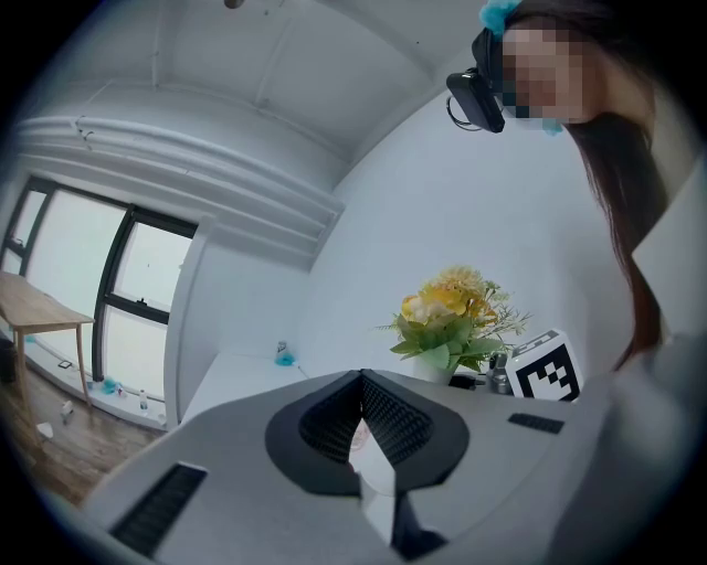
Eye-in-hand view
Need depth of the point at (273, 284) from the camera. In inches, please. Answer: ~49.8 in
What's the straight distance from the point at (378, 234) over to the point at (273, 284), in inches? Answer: ~36.9 in
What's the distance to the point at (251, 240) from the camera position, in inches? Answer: ~46.7 in
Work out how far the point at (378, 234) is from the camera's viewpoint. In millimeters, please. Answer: ~793 mm
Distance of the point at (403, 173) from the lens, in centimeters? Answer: ~74.1 cm
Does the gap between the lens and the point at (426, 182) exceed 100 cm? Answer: No
